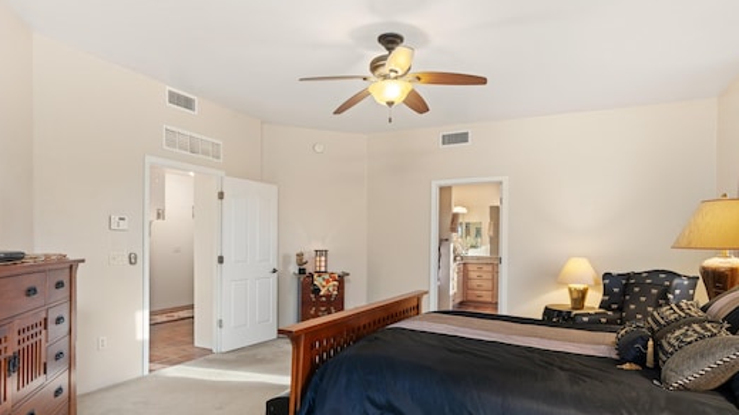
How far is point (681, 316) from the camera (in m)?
1.94
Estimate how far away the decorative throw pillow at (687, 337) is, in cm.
163.1
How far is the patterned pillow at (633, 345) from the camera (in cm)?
177.9
